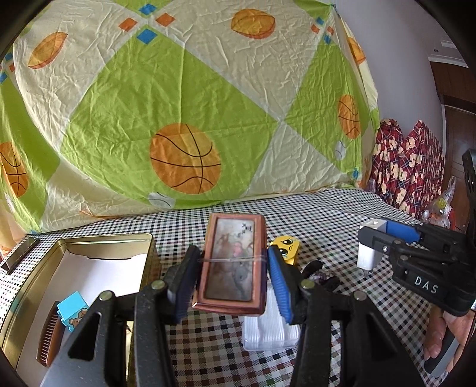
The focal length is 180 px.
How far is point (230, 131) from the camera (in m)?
0.383
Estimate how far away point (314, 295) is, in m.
0.067
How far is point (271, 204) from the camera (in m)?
0.461
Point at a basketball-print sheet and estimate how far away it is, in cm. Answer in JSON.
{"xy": [133, 106], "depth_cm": 29.1}
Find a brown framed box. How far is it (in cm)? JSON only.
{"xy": [232, 286], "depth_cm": 9.7}
